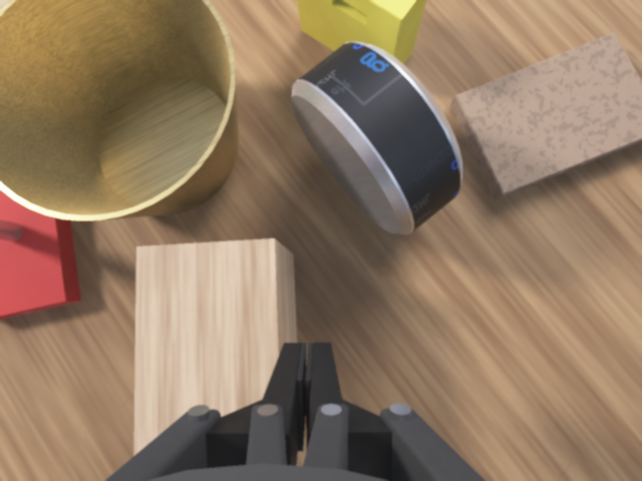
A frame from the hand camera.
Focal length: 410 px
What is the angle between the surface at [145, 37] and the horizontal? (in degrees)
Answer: 77
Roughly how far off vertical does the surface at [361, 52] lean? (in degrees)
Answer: 58
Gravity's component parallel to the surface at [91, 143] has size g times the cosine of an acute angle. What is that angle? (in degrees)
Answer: 13
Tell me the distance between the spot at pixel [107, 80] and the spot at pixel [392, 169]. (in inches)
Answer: 7
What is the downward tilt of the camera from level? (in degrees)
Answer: 82
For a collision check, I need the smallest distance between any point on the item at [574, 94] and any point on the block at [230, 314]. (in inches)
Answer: 4
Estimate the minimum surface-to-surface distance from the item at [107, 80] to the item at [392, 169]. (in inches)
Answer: 1
